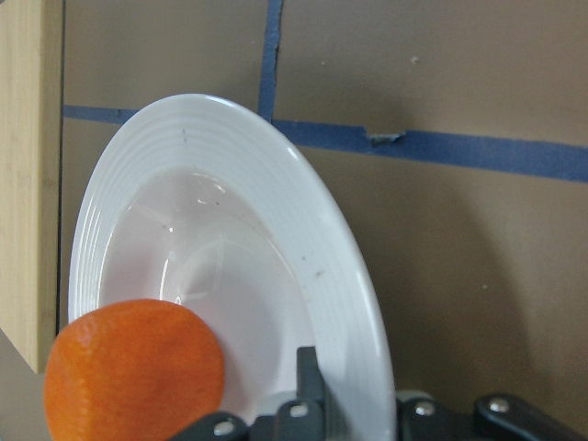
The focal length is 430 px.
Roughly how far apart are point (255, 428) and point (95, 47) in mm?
288

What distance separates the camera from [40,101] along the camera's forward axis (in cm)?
34.8

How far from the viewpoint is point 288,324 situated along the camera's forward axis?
0.566 feet

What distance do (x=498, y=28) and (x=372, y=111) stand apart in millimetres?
47

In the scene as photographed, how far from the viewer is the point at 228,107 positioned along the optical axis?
0.493 ft

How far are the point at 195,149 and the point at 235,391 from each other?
11.1 cm

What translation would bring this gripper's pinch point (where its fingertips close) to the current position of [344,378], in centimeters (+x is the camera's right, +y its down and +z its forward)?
(0.2, -1.3, -4.0)

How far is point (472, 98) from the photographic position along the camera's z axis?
0.434 feet

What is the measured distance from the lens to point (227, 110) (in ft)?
0.495

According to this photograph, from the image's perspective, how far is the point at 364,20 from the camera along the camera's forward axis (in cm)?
15.6

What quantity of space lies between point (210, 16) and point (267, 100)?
0.202ft

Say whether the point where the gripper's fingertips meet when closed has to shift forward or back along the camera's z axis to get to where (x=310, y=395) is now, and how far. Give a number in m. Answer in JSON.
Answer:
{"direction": "back", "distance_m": 0.039}

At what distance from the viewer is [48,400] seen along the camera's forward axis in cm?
17.5

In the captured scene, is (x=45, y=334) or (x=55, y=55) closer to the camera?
(x=55, y=55)

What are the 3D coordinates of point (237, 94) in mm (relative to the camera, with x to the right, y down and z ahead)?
(-28, -60, 204)

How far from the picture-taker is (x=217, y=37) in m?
0.211

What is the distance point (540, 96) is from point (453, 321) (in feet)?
0.240

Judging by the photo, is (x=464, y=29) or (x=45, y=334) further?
(x=45, y=334)

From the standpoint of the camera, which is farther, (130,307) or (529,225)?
(130,307)

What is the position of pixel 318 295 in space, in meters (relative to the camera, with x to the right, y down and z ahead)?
(0.007, 0.023, 0.130)

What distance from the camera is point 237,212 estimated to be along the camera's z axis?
0.176 meters

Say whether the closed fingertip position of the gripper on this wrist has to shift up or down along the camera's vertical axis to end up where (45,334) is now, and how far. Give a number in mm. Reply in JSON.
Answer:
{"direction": "down", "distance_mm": 45}

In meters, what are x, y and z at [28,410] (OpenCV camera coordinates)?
(-0.285, 0.203, 0.453)

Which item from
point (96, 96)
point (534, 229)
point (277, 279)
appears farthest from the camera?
point (96, 96)

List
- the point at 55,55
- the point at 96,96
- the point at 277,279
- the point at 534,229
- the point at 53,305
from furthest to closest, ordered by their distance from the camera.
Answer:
the point at 53,305
the point at 55,55
the point at 96,96
the point at 277,279
the point at 534,229

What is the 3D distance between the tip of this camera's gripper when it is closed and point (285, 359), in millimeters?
23
